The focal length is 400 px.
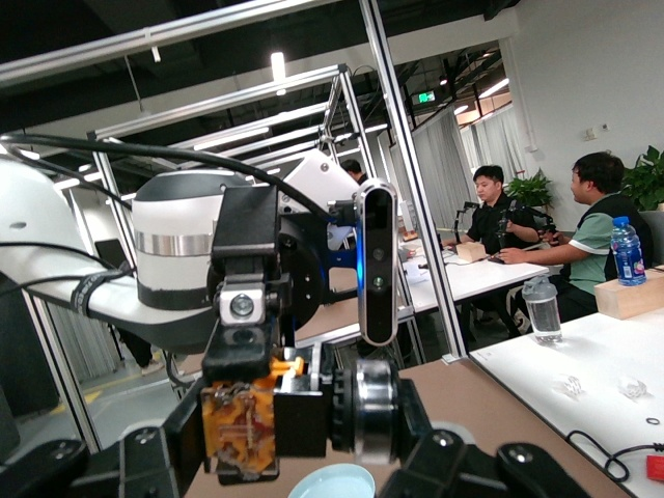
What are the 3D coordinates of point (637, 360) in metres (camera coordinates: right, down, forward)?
(0.765, 0.278, 1.004)

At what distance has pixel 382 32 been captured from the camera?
47.63 inches

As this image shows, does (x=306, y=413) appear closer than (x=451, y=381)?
Yes

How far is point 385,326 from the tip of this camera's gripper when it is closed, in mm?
69

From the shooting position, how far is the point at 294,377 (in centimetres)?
13.5

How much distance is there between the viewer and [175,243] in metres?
0.243

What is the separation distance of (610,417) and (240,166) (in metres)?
0.962

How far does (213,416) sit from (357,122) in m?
1.955

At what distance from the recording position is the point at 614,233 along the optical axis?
4.172 ft

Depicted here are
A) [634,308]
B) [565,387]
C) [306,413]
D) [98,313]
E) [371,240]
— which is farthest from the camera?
[634,308]

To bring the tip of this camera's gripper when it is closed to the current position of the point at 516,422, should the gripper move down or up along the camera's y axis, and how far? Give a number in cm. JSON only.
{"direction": "down", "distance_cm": 32.6}

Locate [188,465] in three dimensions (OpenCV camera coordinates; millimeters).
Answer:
(-45, 66, 123)

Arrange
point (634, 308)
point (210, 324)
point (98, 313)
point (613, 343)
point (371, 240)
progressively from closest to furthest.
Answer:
point (371, 240) < point (210, 324) < point (98, 313) < point (613, 343) < point (634, 308)

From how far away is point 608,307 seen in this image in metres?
1.287

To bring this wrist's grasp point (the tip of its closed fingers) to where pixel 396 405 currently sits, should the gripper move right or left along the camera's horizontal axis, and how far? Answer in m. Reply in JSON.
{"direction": "right", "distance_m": 0.031}

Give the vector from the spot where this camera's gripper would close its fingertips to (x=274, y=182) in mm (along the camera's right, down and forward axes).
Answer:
(-20, -94, 39)

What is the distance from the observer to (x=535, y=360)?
1.141m

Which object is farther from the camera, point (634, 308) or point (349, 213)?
point (634, 308)

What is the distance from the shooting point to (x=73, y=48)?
109.8cm

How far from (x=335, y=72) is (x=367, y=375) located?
208.8cm

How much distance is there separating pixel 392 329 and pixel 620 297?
4.401 ft

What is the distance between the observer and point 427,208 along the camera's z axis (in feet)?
4.088

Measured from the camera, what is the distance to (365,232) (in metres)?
0.204

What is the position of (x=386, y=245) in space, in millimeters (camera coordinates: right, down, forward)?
(26, -3, 204)

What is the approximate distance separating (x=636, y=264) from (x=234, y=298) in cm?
144.4

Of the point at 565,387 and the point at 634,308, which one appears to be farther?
the point at 634,308

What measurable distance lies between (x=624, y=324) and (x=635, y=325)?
0.030 m
